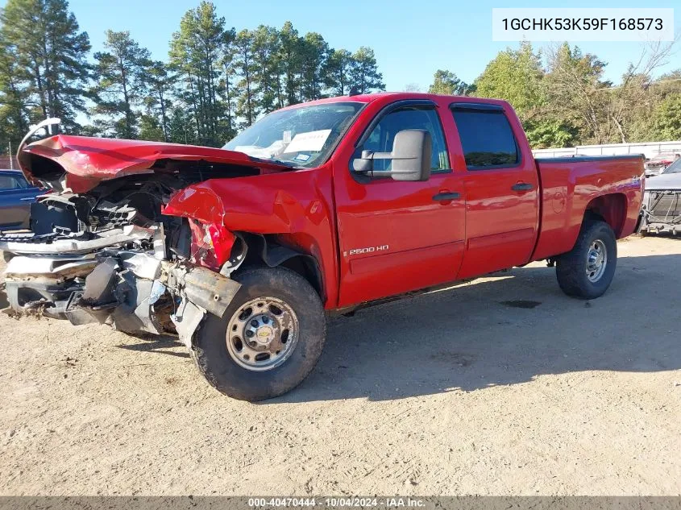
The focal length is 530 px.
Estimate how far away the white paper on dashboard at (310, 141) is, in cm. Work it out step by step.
Endpoints: (283, 152), (331, 129)
True size ≈ 39.3 cm
Size in pixels = sqrt((331 - 283)^2 + (152 - 129)^2) = 53 px
Depth = focal length * true size / size in pixels = 530 * 39.3 / 53 = 393.0 cm
